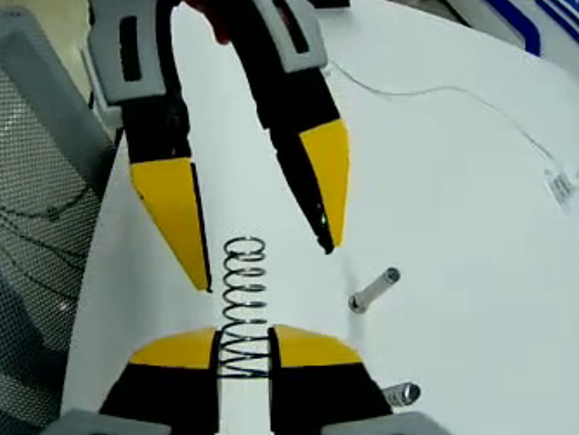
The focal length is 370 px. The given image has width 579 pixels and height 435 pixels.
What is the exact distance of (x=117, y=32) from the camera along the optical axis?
10.5 centimetres

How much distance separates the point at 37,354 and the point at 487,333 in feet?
1.271

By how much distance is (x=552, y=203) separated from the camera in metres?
0.438

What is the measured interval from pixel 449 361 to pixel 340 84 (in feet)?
1.157

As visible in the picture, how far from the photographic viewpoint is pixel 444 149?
16.97 inches

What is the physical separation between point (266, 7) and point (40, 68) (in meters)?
0.207

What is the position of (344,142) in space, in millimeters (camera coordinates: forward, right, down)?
(136, 21, -28)

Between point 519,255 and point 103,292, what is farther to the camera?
point 519,255

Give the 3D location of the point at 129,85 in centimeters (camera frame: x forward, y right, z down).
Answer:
(10.9, -5.4, -4.4)

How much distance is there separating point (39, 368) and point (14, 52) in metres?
0.244

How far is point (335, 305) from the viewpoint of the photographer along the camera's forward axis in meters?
0.284

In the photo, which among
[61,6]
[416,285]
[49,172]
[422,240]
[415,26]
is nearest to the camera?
[49,172]

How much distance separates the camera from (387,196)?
362 mm

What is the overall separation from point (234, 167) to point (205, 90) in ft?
0.374

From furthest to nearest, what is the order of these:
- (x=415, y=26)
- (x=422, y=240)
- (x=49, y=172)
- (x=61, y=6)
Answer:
(x=61, y=6) > (x=415, y=26) > (x=422, y=240) > (x=49, y=172)

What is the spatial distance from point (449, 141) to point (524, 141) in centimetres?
19.3

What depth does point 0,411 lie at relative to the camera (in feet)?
0.569

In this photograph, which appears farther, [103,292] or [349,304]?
[349,304]

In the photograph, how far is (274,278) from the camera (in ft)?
0.932

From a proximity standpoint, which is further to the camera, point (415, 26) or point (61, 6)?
point (61, 6)

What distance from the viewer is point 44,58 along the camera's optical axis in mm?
213

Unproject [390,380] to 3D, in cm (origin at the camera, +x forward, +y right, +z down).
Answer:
(25.9, 8.1, 12.9)

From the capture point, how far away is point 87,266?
0.244 metres
